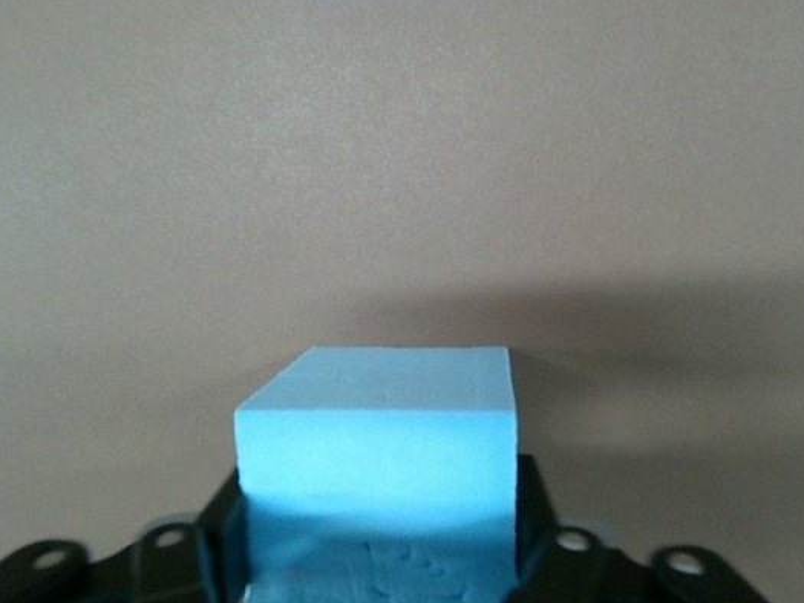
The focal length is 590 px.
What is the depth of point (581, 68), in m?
0.17
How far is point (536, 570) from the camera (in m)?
0.10
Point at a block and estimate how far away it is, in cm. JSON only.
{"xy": [379, 450], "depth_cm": 12.2}
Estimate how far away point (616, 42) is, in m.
0.17
